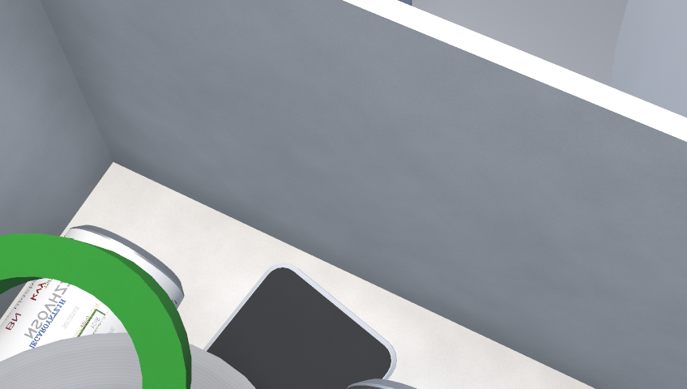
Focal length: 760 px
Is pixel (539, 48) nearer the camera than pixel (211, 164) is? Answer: No
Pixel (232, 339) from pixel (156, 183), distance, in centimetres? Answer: 15.1 centimetres
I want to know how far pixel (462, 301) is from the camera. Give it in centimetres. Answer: 38.4 centimetres
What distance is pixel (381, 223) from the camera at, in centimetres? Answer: 35.1 centimetres
